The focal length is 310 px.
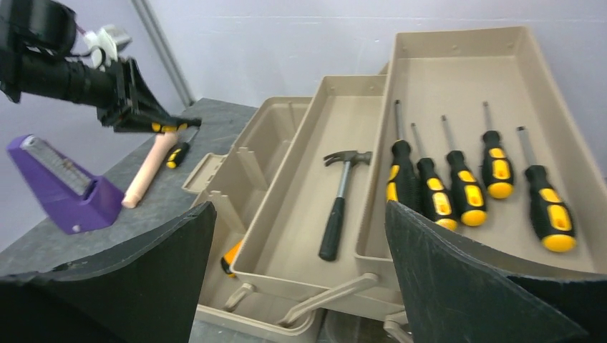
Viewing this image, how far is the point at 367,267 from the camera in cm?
21.4

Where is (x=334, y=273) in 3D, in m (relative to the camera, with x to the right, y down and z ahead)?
(0.033, 0.102, 0.313)

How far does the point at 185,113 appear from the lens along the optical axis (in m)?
0.877

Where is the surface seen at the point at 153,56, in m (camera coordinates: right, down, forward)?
(-0.407, -0.319, 0.842)

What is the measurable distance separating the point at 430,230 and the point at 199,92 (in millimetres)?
931

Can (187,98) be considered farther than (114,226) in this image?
Yes

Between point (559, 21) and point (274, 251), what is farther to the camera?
point (559, 21)

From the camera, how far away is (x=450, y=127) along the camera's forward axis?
0.342m

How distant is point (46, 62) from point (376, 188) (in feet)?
1.418

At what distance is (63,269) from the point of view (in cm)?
7.4

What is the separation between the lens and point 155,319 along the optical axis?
0.090 meters

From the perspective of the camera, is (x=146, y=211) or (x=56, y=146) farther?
(x=56, y=146)

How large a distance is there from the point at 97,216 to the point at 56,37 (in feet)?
1.110

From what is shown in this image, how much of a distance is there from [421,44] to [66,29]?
47.6cm

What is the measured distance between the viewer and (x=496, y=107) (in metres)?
0.354

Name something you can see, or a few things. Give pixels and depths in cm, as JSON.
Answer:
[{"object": "purple block", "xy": [61, 185], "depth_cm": 54.5}]

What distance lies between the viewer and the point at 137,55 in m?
0.807

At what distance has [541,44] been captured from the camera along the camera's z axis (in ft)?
1.393
